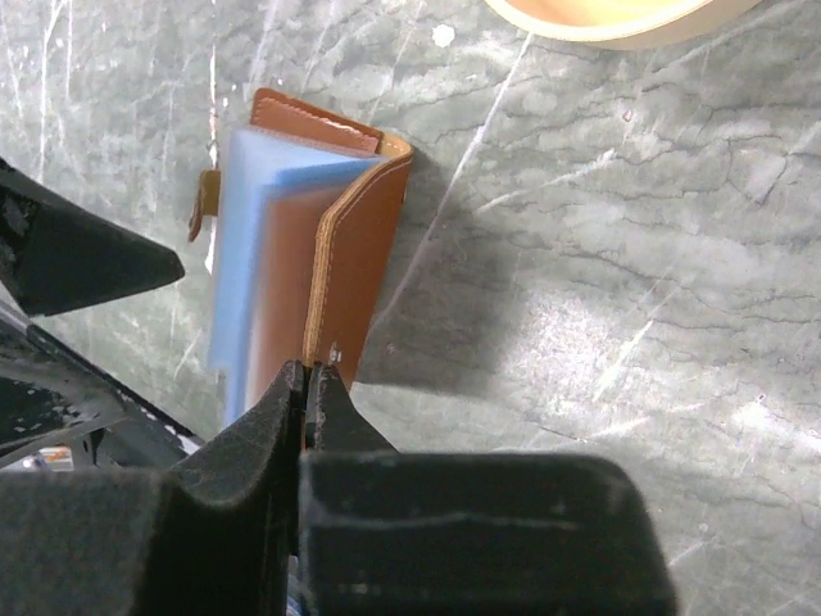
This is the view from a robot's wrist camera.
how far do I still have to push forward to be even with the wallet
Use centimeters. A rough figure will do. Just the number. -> 4
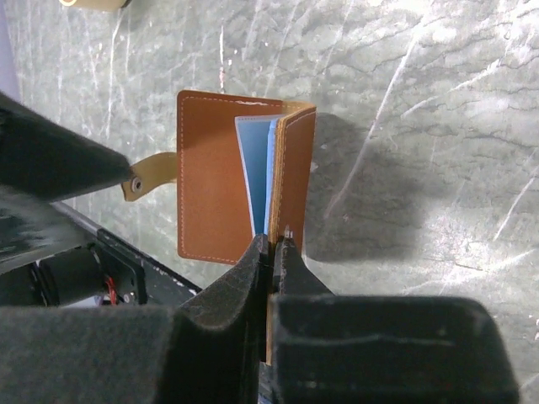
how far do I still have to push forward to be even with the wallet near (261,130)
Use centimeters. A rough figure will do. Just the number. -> 4
